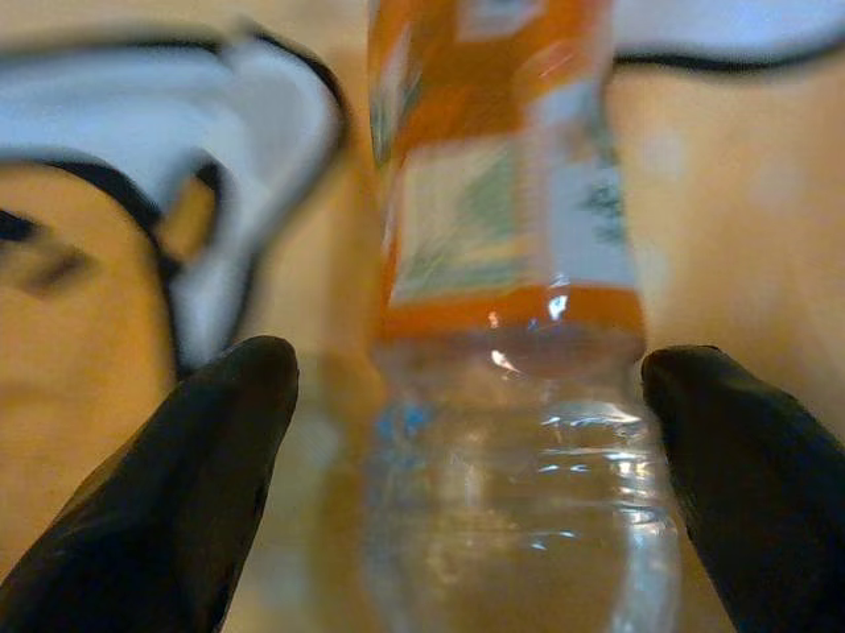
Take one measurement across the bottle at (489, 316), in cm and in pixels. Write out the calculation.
Real size ~ 4.2 cm
Endpoints: (382, 316), (641, 316)
Apparent size = 641 - 382 = 259 px
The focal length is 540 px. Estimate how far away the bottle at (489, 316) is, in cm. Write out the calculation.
Depth = focal length * real size / apparent size = 540 * 4.2 / 259 = 8.8 cm
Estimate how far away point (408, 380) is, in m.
0.091
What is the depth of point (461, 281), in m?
0.085
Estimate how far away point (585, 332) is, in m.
0.084
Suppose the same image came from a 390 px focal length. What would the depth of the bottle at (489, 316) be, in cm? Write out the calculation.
Depth = focal length * real size / apparent size = 390 * 4.2 / 259 = 6.3 cm
